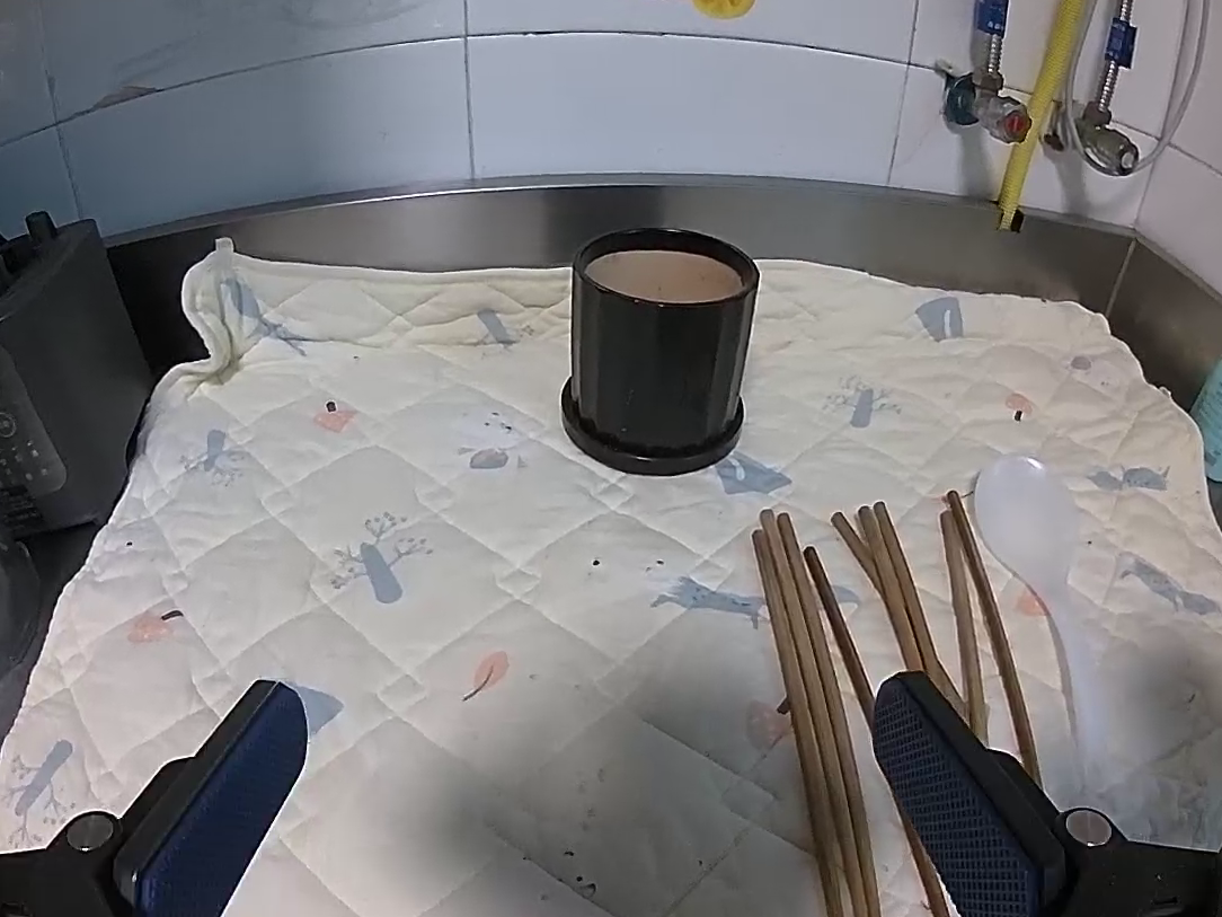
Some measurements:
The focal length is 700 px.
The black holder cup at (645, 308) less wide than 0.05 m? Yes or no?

No

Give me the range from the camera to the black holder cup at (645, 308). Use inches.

Approximately 13.3 in.

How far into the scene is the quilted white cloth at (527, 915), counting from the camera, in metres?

Somewhere near 0.224 m.

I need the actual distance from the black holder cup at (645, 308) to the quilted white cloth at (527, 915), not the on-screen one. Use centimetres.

approx 27.8 cm

